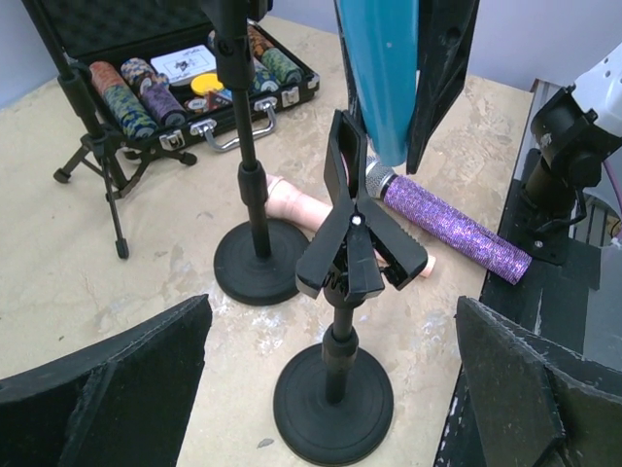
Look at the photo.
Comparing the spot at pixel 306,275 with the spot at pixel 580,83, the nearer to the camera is the spot at pixel 306,275.
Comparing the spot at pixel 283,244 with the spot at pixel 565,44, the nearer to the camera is the spot at pixel 283,244.
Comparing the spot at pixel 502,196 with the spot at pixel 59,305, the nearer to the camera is the spot at pixel 59,305.
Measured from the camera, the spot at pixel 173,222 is 0.516 meters away.
